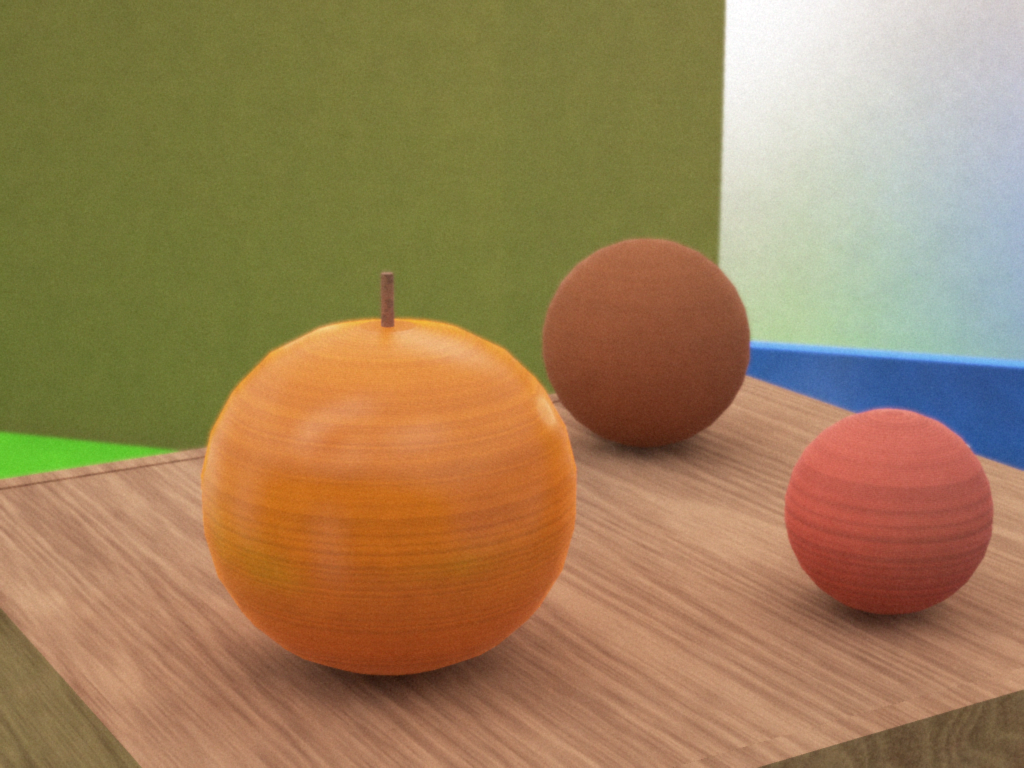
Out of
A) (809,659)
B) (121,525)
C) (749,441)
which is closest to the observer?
(809,659)

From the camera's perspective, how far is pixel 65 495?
461mm

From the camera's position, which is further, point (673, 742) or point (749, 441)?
point (749, 441)

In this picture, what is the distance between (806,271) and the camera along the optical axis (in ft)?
9.865

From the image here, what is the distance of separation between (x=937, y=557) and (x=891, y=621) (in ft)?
0.077

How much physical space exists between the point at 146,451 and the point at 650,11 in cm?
173.3

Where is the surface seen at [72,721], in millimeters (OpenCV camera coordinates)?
(-84, 64, 350)

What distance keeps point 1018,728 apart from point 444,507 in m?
0.120

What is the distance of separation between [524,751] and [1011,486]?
0.198 metres

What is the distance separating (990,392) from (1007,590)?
3.485ft

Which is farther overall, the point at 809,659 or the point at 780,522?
the point at 780,522

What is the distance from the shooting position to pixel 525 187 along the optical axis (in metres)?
4.266

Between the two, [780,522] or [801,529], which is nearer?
[801,529]

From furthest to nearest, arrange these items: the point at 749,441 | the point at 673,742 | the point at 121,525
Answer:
1. the point at 749,441
2. the point at 121,525
3. the point at 673,742

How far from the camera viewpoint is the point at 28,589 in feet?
1.305

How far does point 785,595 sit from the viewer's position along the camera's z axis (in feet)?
1.297

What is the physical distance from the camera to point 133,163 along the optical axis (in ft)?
15.018

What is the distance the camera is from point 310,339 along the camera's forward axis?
1.131 ft

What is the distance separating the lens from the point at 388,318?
0.345 meters

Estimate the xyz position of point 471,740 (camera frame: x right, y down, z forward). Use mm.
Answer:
(-7, 63, 326)

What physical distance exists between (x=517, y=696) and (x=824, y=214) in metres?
2.700

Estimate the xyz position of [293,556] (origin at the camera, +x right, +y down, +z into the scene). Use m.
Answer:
(-0.039, 0.030, 0.324)

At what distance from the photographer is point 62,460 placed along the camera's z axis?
4653 mm
